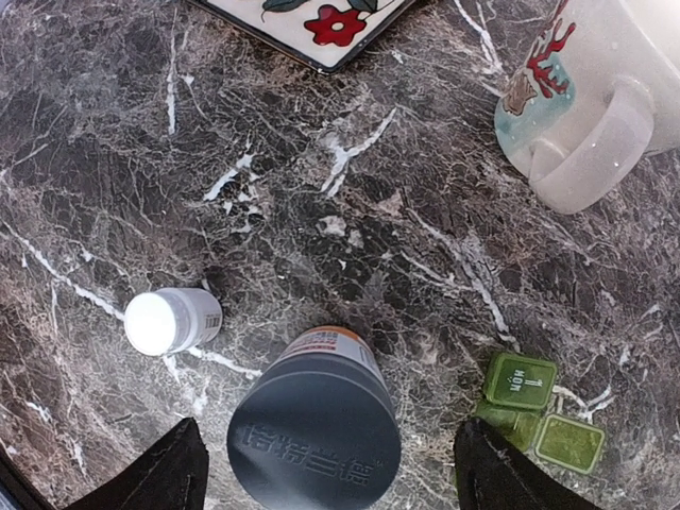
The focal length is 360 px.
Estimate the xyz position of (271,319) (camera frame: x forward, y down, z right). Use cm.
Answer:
(20.4, 3.6, -3.3)

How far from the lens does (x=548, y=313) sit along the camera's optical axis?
0.197 metres

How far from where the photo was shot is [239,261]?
20.7 cm

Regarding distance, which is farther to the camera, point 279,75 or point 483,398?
point 279,75

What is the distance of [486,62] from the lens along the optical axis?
211mm

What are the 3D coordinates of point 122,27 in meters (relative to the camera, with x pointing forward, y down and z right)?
(0.226, -0.189, -0.171)

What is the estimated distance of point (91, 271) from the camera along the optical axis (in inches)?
8.28

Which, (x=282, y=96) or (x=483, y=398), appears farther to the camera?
(x=282, y=96)

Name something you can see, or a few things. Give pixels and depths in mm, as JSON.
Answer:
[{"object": "cap", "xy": [316, 426], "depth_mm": 94}, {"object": "small white bottle", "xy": [171, 320], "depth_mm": 147}, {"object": "containers", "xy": [531, 404], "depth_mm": 170}]

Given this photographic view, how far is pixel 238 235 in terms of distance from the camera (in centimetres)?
20.8

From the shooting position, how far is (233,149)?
0.212 meters

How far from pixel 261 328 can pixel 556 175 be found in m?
0.167

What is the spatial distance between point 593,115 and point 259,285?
188 mm

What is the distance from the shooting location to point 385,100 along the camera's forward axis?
211 millimetres

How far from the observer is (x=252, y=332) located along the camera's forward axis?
203 mm

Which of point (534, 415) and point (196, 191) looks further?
point (196, 191)

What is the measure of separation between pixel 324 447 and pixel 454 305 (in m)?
0.132

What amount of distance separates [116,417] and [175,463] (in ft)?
0.584
